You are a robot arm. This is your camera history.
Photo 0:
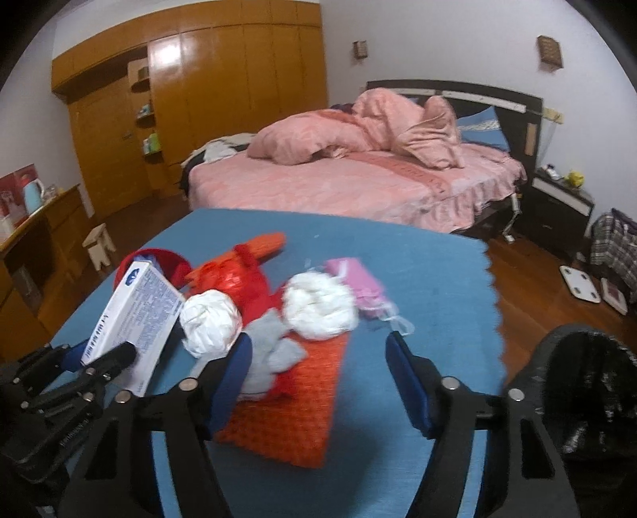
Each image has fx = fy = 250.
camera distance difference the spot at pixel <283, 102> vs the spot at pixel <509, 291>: 174.7 cm
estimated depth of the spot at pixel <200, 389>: 6.8 cm
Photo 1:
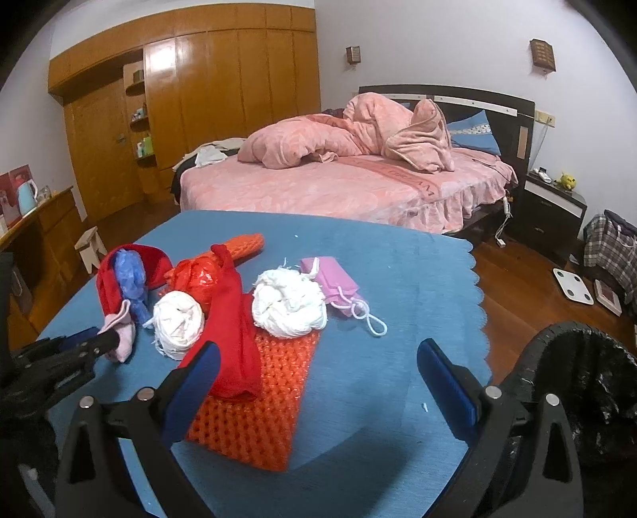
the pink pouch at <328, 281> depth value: 23.1 cm
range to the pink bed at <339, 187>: 70.1 cm
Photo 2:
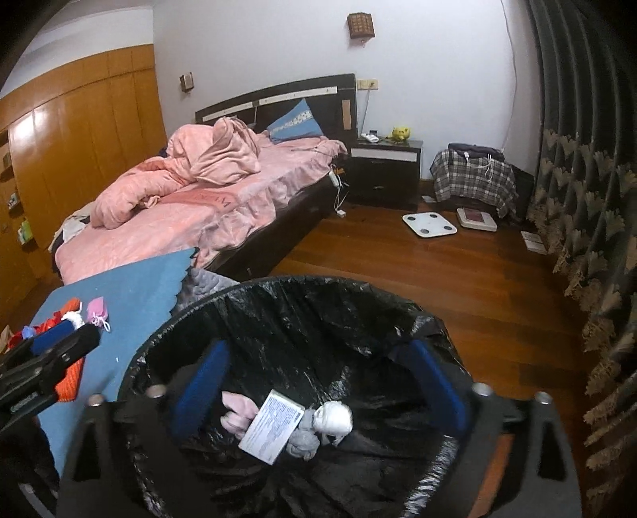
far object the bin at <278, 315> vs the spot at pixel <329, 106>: the spot at pixel <329, 106>
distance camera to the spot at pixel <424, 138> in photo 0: 81.3 cm
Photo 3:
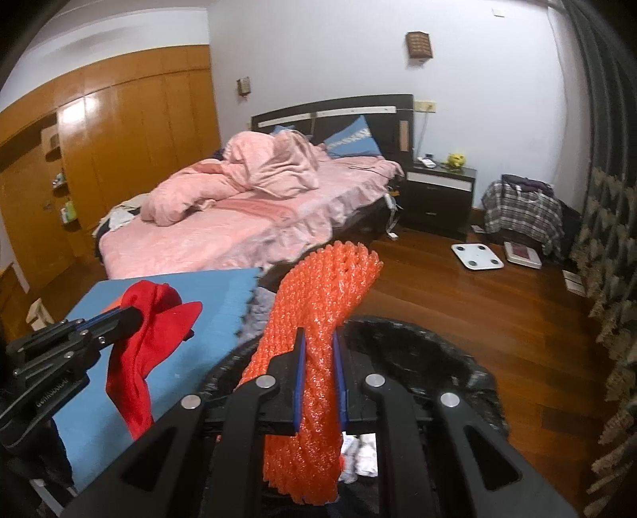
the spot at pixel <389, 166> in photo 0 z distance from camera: 85.0 cm
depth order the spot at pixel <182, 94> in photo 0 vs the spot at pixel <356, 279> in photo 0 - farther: the spot at pixel <182, 94> in photo 0
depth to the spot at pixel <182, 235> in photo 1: 39.9 cm
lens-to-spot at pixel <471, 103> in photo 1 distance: 134.5 cm
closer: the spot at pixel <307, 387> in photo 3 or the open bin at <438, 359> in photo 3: the spot at pixel <307, 387> in photo 3
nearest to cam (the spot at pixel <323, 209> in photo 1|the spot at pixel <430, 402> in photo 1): the spot at pixel <430, 402> in photo 1
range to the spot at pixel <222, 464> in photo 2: 22.2 cm
